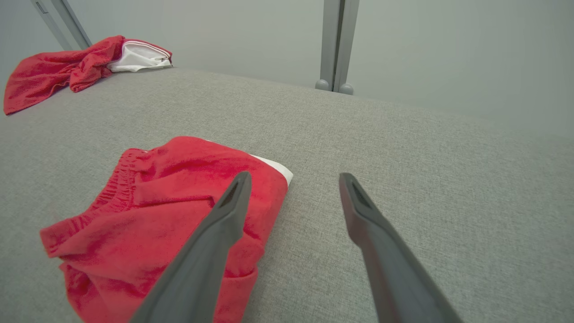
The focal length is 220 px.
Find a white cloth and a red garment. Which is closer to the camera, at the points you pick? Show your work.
White cloth: pixel (142, 55), depth ≈ 45.0 cm
Red garment: pixel (116, 243), depth ≈ 13.7 cm
Depths: 13.7 < 45.0
Closer to the camera: red garment
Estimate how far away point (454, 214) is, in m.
0.196
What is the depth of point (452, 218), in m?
0.194
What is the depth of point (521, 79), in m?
0.470
